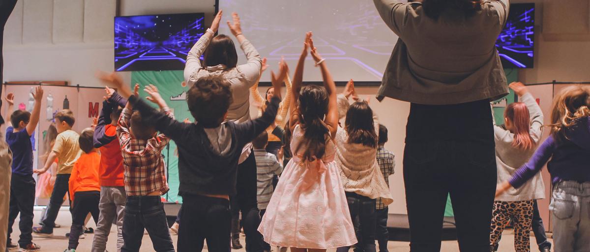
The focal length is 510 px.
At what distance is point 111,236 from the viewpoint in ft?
17.5

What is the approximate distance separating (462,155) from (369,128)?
198 centimetres

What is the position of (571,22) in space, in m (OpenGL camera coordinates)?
(3.58, 1.34, -6.66)

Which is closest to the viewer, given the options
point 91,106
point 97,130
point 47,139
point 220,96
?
point 220,96

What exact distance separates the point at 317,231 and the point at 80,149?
11.5 feet

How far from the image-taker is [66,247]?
4789mm

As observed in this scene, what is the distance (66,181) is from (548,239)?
5196 mm

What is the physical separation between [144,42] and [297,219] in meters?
5.79

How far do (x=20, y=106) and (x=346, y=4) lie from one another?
5103mm

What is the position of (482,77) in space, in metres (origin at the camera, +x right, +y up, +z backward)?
(0.57, 0.15, -1.55)

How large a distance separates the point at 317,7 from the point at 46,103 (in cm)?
420

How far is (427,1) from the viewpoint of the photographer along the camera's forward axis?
1489 millimetres

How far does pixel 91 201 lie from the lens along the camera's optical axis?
438 cm

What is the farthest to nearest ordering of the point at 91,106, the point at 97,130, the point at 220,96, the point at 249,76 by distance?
1. the point at 91,106
2. the point at 97,130
3. the point at 249,76
4. the point at 220,96

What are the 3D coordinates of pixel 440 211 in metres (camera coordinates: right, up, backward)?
(0.44, -0.26, -1.53)

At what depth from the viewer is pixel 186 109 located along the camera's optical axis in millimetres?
7801

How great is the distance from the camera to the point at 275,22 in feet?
24.1

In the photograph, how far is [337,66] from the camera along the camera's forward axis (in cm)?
713

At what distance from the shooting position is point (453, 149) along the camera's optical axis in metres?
1.49

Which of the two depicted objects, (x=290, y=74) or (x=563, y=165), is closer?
(x=563, y=165)

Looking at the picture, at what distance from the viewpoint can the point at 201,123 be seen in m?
2.22

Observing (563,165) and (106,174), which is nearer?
(563,165)
